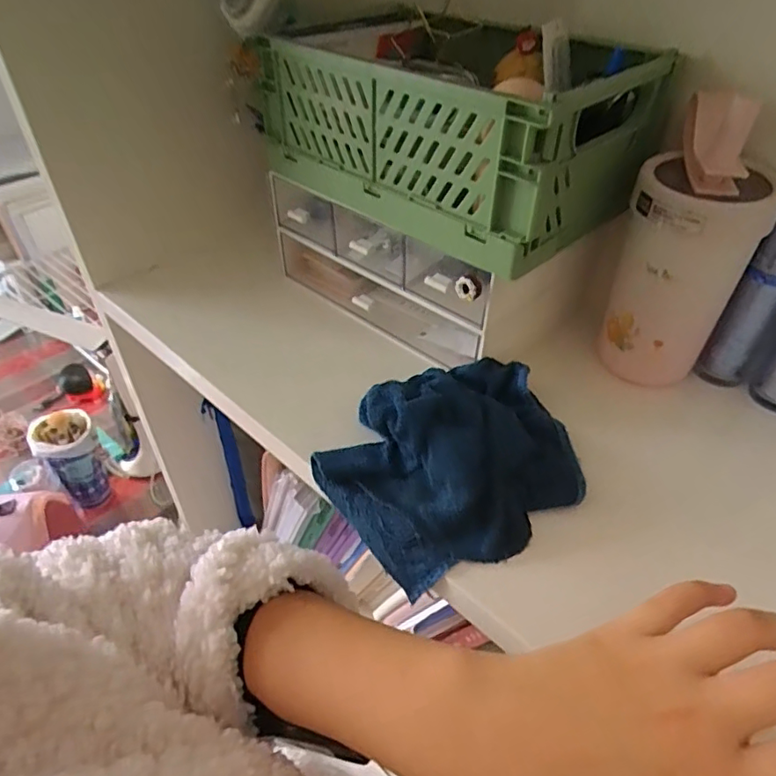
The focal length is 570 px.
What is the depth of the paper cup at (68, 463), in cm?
89.9
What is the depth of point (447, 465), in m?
0.327
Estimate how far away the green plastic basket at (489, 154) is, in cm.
41.1
